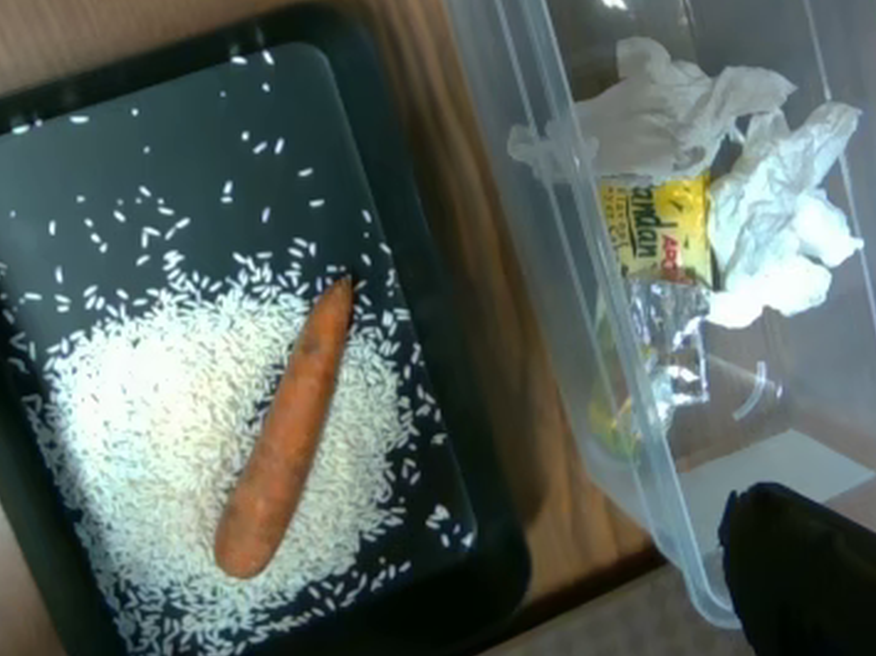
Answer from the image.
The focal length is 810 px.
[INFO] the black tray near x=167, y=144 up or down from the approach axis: down
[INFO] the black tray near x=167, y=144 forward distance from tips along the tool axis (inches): 9.6
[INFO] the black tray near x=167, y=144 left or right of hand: left
